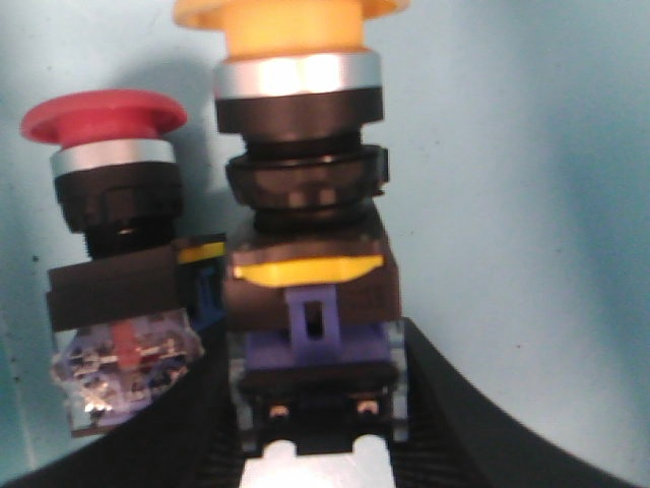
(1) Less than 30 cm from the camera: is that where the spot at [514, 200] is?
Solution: yes
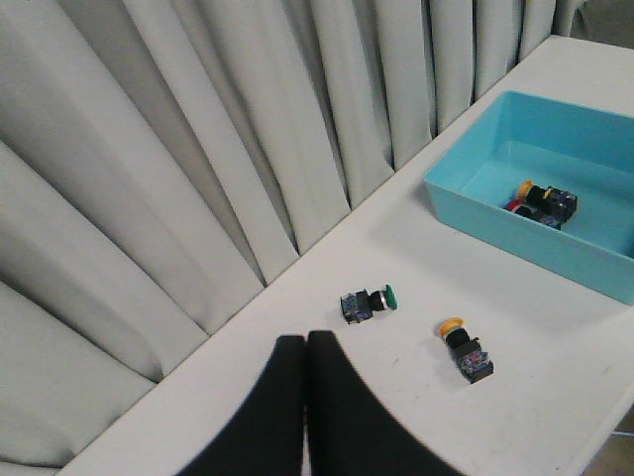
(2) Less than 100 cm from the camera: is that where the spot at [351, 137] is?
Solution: yes
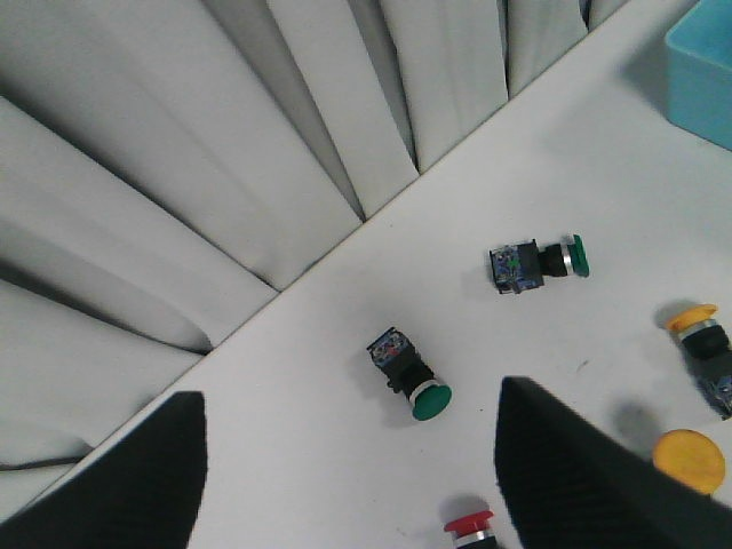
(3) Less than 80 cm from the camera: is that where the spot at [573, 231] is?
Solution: yes
